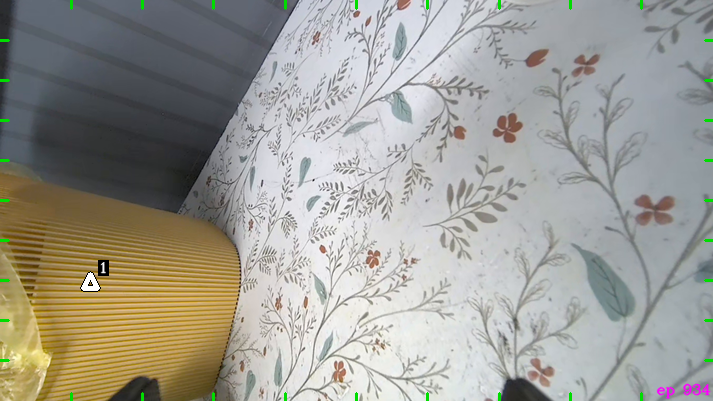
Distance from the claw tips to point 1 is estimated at 328mm.
